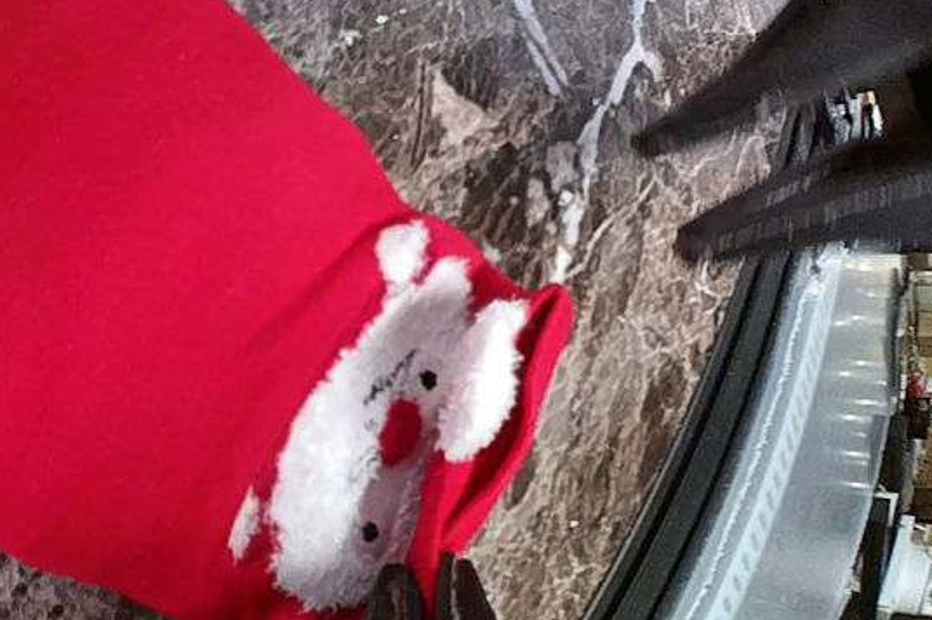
<question>Looking at this frame, should the TCP go left to align with the red fabric sock?
[1] No
[2] Yes</question>
<answer>[2] Yes</answer>
<question>In the wrist-mounted camera's picture, how far above or below the tool's aim does the red fabric sock appear?
[1] 5.0 cm down
[2] 5.0 cm up</question>
<answer>[2] 5.0 cm up</answer>
